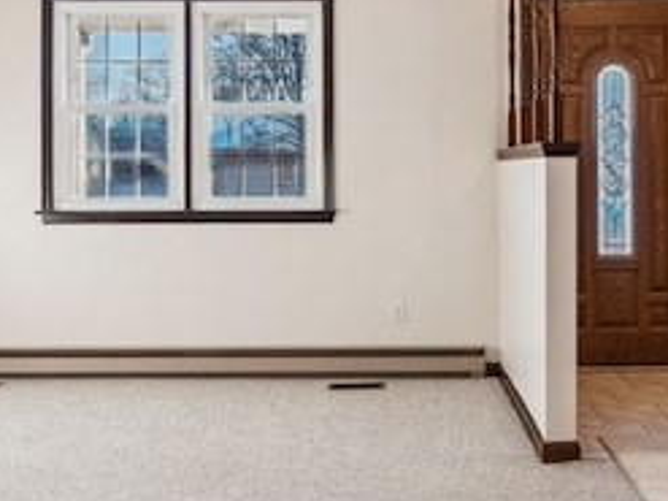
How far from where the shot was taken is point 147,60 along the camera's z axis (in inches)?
198

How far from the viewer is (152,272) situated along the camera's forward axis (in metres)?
5.04

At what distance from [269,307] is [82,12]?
6.77ft

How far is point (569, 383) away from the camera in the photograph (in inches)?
138

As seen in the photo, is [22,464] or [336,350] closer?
[22,464]

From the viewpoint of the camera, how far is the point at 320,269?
4.99m

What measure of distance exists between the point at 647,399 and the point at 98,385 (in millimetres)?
2993

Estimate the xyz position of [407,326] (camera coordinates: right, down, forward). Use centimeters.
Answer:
(44, 43, 498)

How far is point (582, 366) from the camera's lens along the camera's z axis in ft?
16.8

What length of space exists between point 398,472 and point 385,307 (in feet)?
5.38

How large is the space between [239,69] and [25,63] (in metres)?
1.24

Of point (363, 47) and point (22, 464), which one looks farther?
point (363, 47)

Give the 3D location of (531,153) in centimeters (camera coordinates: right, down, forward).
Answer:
(89, -44, 372)

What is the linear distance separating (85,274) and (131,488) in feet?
6.57

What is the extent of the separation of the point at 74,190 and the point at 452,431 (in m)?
2.65

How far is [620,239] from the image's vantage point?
5019mm

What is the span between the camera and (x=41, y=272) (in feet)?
16.6

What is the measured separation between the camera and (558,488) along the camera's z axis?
127 inches

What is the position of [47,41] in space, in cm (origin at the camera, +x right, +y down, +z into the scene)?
(-167, -123, 495)

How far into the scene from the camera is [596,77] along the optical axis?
195 inches

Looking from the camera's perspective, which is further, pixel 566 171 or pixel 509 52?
pixel 509 52
